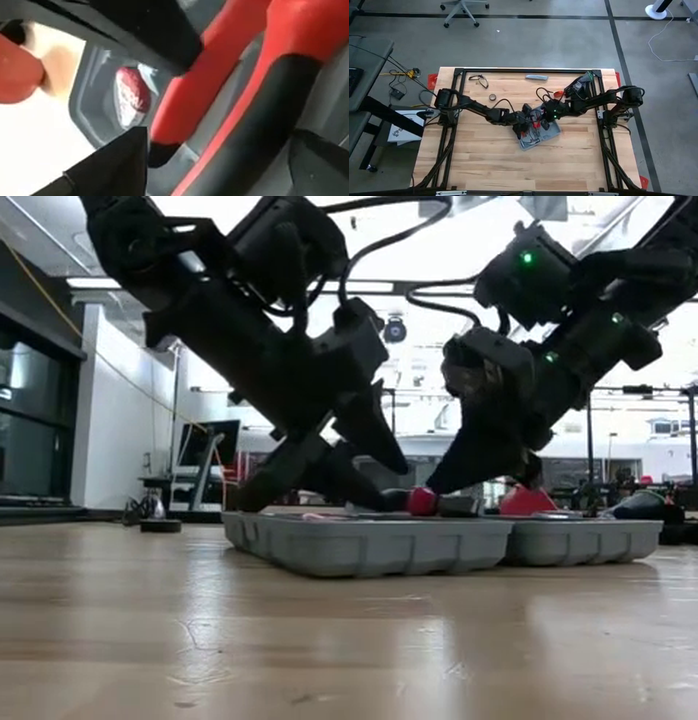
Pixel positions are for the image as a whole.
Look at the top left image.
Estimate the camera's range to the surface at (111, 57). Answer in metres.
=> 0.20
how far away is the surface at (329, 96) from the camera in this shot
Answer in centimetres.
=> 10
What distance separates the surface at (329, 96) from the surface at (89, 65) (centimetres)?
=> 14
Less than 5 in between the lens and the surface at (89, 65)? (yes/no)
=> no
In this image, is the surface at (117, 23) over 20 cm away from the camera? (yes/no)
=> no
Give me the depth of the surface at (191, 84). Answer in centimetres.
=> 13
